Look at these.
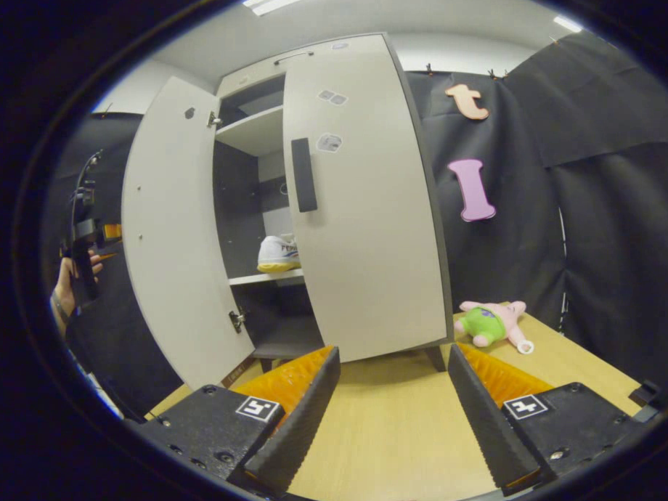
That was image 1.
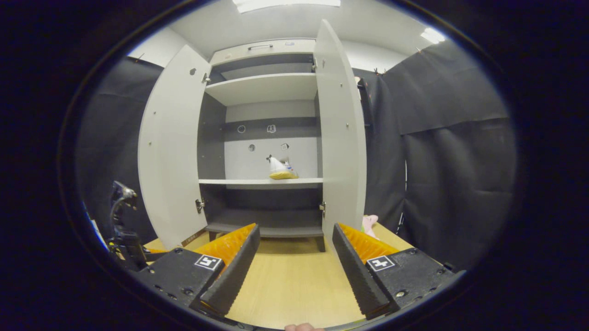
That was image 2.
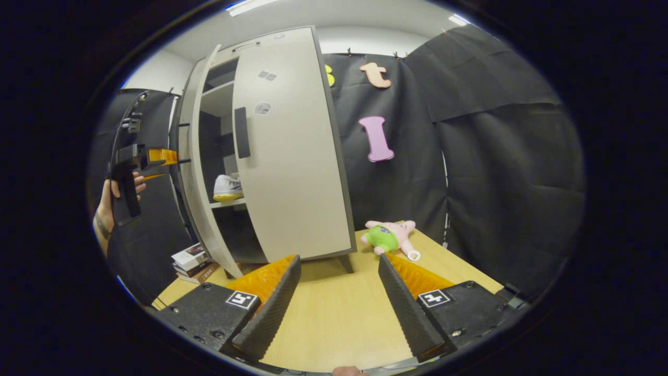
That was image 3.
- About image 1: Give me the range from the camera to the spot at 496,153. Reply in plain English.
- Estimated at 29.5 in.
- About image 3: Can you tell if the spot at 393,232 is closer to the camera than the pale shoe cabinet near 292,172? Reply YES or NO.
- NO
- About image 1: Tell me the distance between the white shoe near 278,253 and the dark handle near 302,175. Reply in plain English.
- Estimated: 7.0 in.
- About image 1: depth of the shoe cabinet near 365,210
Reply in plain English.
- Close to 16.1 in.
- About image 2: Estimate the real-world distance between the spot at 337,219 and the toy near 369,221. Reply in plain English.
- Close to 20.4 in.
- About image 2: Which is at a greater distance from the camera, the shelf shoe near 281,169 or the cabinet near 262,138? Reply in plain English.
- The cabinet is more distant.
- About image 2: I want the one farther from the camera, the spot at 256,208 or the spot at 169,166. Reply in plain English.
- The spot at 256,208 is deeper.
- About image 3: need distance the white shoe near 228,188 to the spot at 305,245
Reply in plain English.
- It's about 11.0 in.
